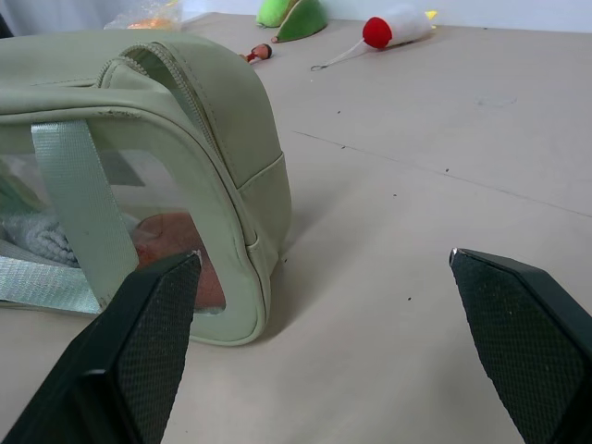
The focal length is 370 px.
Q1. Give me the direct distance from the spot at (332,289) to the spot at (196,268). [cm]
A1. 14.5

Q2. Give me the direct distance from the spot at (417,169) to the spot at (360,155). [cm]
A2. 5.6

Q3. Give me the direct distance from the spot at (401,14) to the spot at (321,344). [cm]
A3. 52.7

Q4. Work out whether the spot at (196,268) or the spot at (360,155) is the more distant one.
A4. spot at (360,155)

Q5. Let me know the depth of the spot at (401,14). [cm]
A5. 54.0

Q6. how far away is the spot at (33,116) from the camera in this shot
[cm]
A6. 14.9

